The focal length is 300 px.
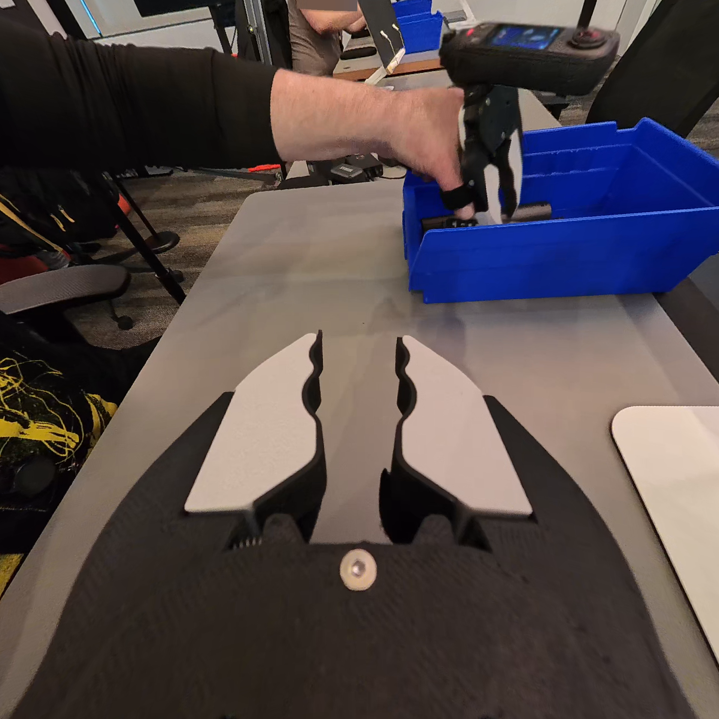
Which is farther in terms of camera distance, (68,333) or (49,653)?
(68,333)

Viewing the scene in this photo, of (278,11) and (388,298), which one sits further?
(278,11)

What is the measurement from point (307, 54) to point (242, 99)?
6.292 ft

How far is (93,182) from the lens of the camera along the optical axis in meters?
0.566

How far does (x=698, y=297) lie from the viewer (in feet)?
1.054

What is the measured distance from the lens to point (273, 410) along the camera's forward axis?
86 mm

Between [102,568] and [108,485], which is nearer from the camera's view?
[102,568]

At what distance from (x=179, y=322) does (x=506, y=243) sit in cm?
39.4

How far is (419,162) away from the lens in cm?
31.0

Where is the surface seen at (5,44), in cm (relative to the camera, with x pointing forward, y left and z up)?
(22.9, 26.8, 23.9)

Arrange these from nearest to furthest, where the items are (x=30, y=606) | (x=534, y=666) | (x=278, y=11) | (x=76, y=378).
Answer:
(x=534, y=666), (x=30, y=606), (x=76, y=378), (x=278, y=11)

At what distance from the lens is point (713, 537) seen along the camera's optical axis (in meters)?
0.197

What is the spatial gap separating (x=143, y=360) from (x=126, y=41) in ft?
17.941

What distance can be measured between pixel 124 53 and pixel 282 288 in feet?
0.807

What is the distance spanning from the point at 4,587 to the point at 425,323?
1.450 feet

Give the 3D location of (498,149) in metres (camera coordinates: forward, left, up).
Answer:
(0.318, -0.147, 0.221)

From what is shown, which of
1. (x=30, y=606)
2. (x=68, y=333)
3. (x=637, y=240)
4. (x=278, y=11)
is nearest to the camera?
(x=30, y=606)

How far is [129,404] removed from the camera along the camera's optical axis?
323mm

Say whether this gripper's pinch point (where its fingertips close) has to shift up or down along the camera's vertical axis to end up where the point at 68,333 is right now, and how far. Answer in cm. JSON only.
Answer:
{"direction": "up", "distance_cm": 3.8}

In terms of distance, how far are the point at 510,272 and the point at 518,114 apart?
0.157 m

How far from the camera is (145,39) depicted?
3537mm

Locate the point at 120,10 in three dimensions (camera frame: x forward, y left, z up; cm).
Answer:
(340.3, 269.3, 393.9)

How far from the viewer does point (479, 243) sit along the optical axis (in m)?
0.283

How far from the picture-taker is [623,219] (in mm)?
254

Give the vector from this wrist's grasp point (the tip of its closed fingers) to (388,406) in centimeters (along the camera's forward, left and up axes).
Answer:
(14.2, -2.7, -5.3)

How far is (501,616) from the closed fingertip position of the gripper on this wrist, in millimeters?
112

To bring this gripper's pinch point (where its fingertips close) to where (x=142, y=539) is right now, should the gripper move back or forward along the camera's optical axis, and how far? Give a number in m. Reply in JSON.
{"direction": "back", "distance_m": 0.087}
